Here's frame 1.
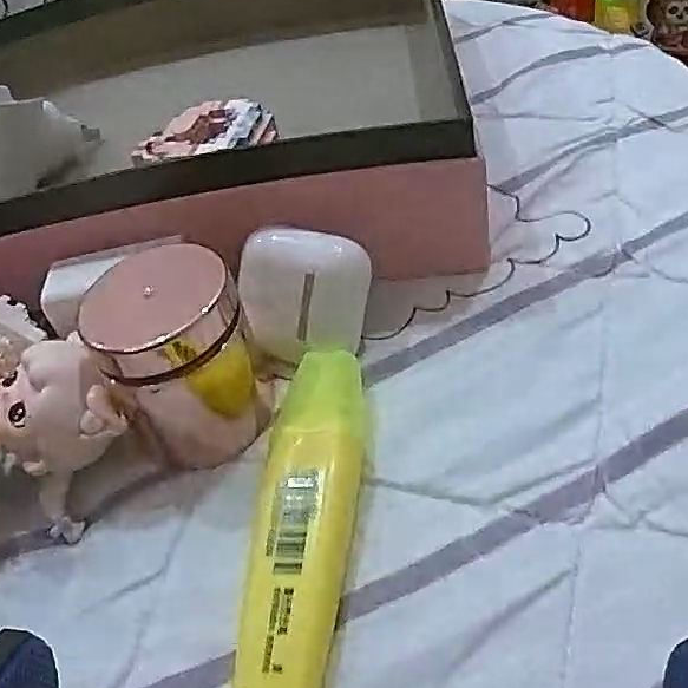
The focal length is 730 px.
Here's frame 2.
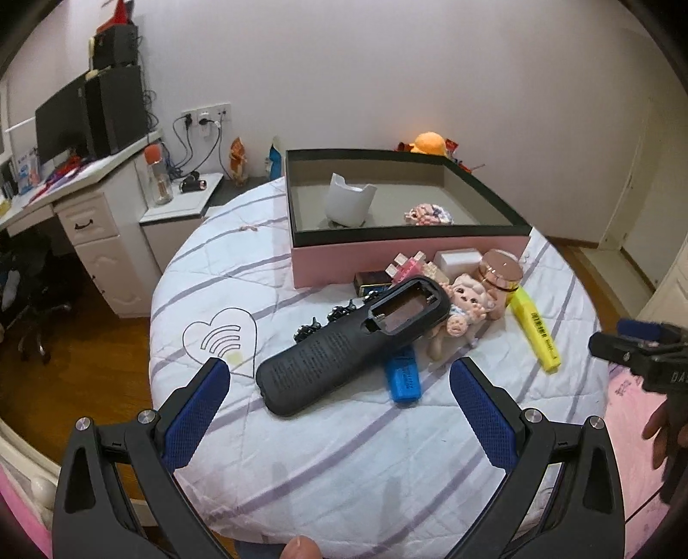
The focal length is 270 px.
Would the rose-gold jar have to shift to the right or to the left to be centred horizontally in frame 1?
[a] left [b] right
[b] right
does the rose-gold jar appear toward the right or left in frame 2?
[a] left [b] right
[b] right
